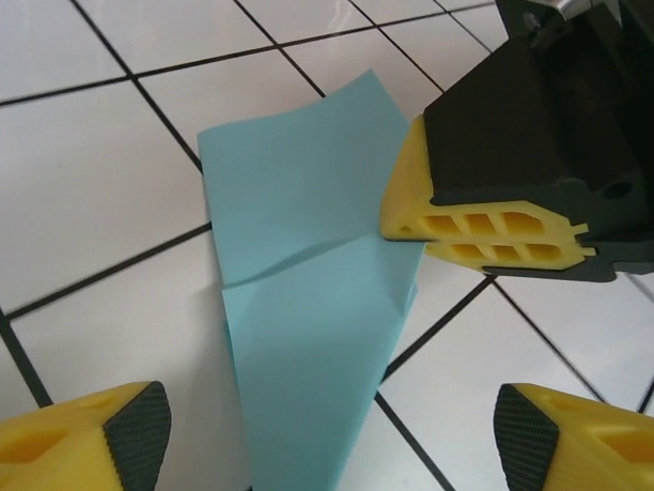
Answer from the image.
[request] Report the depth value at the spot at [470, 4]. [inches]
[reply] 16
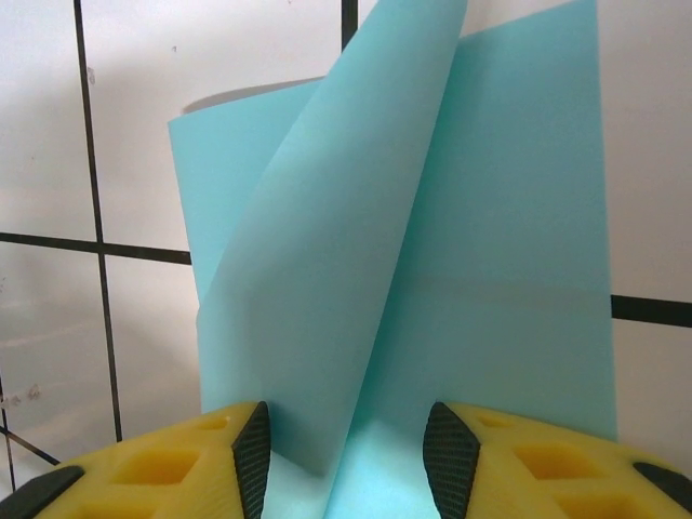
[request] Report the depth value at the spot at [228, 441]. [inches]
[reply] 3
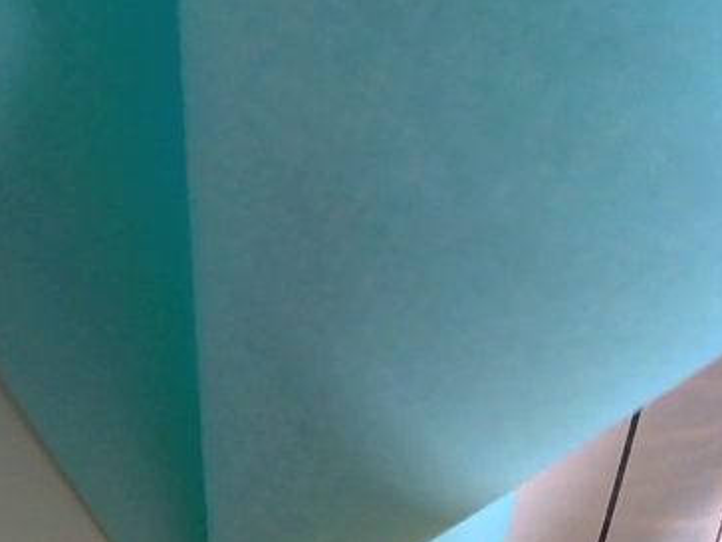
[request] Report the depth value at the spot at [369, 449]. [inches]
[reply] 3
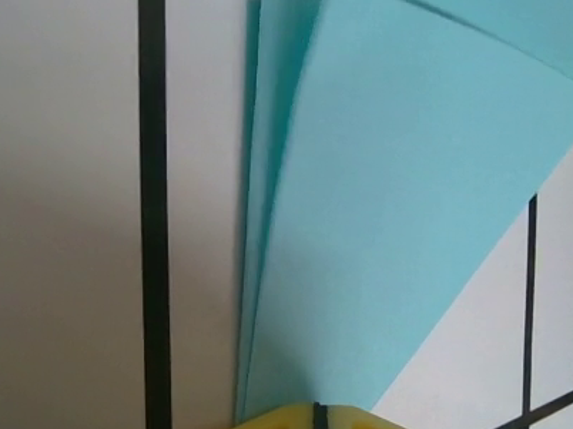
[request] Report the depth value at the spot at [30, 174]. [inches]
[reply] 3
